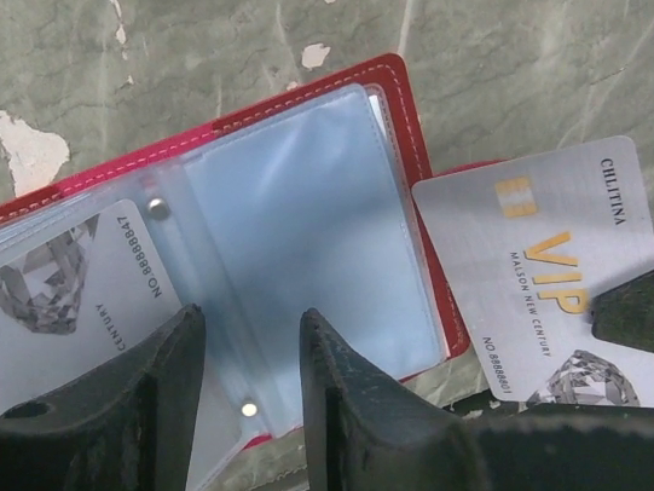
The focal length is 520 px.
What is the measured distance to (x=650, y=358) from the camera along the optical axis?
0.151 meters

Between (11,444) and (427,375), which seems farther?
(427,375)

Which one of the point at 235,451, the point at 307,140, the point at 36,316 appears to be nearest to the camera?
the point at 36,316

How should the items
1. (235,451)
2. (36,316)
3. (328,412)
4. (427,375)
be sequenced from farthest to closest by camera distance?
(427,375), (235,451), (36,316), (328,412)

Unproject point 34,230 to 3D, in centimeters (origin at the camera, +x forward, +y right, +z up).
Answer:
(12.2, -7.3, 0.4)

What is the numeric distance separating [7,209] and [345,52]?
0.332 ft

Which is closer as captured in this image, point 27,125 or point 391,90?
point 27,125

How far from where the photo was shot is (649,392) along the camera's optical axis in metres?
0.157

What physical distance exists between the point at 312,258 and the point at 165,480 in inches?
3.01

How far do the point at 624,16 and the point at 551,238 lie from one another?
0.089m

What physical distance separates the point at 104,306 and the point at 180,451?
0.044 metres

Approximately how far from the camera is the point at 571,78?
0.586 ft

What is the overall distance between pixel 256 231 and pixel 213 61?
4.7 centimetres

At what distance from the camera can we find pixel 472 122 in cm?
17.0

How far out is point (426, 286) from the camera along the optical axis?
6.66 inches

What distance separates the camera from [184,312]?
13.1cm

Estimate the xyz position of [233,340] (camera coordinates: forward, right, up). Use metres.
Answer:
(0.153, -0.028, -0.028)

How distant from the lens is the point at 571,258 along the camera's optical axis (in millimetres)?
144

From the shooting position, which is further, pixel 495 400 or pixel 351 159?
pixel 495 400

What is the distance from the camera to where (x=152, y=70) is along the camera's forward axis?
13.2cm

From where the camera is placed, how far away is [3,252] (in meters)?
0.119

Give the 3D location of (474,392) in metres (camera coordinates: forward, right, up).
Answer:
(0.204, 0.055, -0.056)

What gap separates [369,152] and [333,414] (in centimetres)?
9.0
